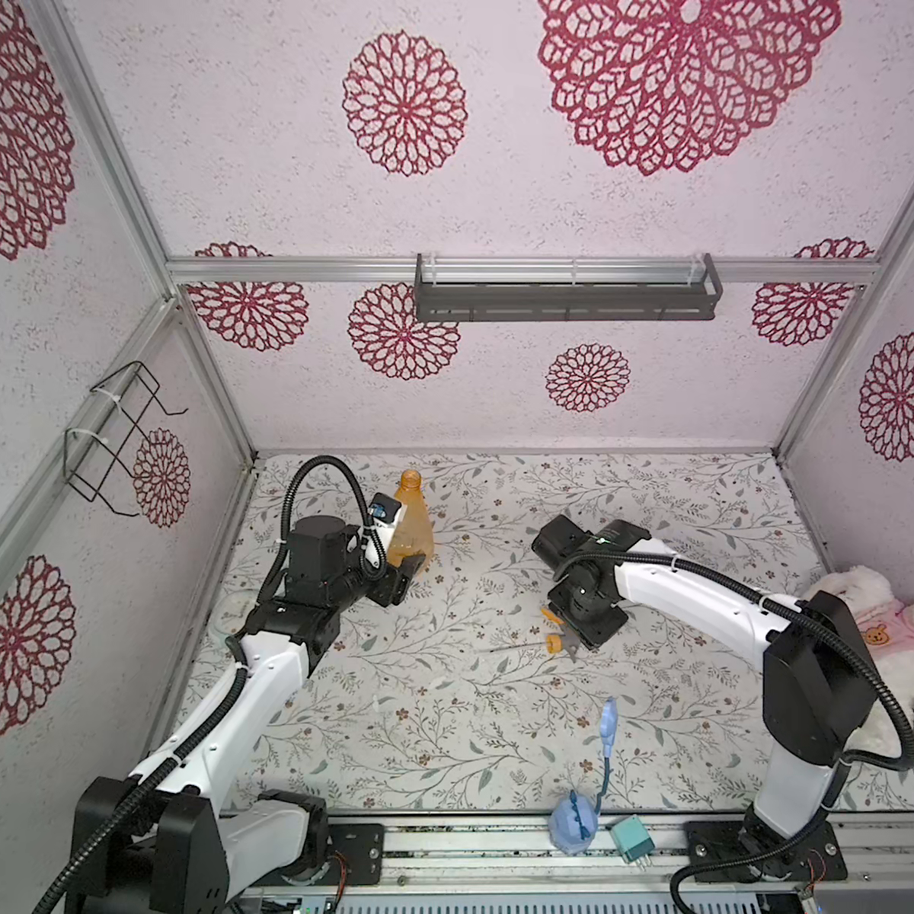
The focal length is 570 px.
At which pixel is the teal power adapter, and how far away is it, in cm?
(636, 845), 74.3 cm
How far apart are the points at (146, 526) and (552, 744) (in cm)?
73.9
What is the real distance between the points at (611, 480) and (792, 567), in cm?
37.6
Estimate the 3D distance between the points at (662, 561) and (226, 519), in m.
0.950
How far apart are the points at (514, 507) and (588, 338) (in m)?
0.357
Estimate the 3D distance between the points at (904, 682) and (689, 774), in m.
0.345
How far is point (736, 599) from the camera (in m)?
0.529
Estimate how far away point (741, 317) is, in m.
1.042
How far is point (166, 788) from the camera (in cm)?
42.2
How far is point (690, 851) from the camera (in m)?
0.753
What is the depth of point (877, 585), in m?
0.913
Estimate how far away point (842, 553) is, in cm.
110.4
